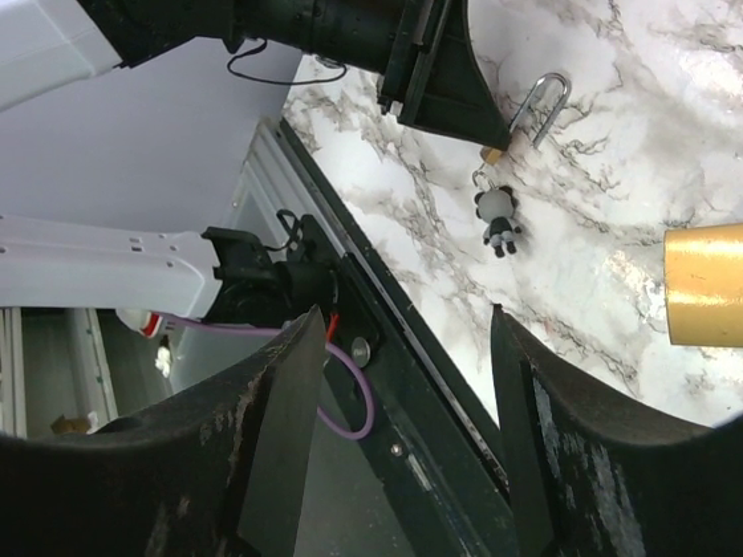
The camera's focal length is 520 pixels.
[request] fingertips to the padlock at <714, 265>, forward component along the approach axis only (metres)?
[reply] ~0.093 meters
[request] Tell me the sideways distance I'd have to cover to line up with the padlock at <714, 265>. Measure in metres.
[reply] 0.161 meters to the right
